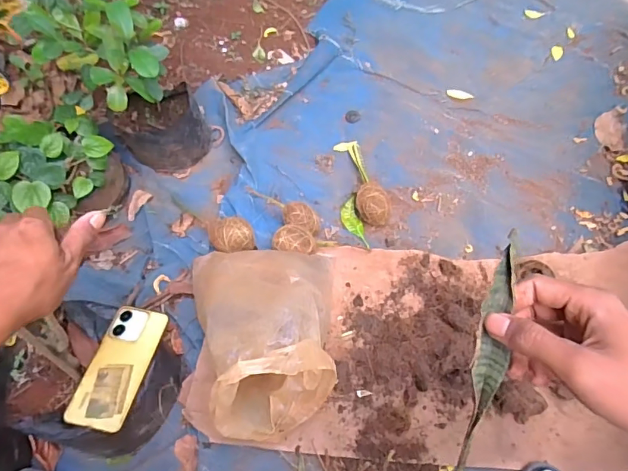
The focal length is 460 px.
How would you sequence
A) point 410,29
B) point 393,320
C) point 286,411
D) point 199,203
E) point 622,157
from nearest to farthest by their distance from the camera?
point 286,411, point 393,320, point 199,203, point 622,157, point 410,29

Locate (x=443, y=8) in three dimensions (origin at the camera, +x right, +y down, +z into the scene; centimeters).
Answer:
(33.7, -58.8, 119.6)

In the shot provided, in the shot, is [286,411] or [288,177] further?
[288,177]

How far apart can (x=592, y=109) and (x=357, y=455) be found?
0.945 metres

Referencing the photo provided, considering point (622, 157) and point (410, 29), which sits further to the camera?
point (410, 29)

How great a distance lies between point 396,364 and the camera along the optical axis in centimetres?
77.8

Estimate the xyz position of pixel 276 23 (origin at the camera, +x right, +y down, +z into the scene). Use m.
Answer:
(-0.092, -0.526, 1.144)

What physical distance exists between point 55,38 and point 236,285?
0.484 meters

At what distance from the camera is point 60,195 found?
30.05 inches

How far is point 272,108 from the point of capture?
3.390 ft

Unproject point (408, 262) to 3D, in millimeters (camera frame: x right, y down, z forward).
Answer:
(182, 52, 887)

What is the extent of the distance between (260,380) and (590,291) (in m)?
0.566

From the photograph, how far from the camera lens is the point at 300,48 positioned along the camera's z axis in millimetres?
1110

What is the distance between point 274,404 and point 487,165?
69.1cm

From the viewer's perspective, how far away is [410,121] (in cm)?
108.1

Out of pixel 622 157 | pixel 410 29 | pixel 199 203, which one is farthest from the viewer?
pixel 410 29

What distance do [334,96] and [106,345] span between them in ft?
2.379

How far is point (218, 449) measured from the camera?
698 mm

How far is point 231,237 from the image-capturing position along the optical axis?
2.705 ft

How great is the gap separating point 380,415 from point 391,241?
34.3 cm

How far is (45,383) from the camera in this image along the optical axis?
2.072 feet

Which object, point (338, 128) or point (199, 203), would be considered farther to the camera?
point (338, 128)

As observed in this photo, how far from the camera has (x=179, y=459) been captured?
69.1cm
